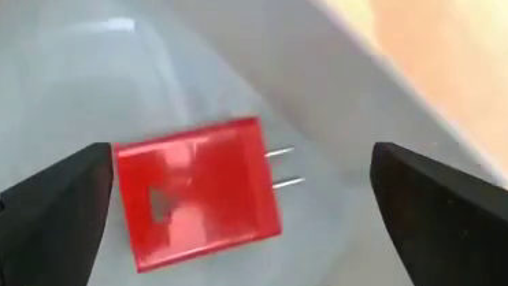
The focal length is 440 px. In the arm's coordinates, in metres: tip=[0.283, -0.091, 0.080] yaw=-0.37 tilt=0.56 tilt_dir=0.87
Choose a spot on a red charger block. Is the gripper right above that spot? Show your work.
Red charger block: pixel (193, 175)
Where the gripper would land: (198, 159)
Error right in the picture ≈ -0.002 m
Error up in the picture ≈ -0.005 m
Picture right, in the arm's axes = (cos(yaw), sin(yaw)) = (cos(-0.37), sin(-0.37)) = (0.932, -0.362)
Picture up, in the arm's axes = (-sin(yaw), cos(yaw)) = (0.362, 0.932)
Move = error right × picture right + error up × picture up = -0.002 × (0.932, -0.362) + (-0.005) × (0.362, 0.932) = (-0.004, -0.004) m
Target = tip + move = (0.283, -0.091) + (-0.004, -0.004) = (0.279, -0.095) m
Distance to move = √((-0.004)² + (-0.004)²) = 0.006 m
Lined up (within 0.02 m)? 0.006 < 0.02, so yes
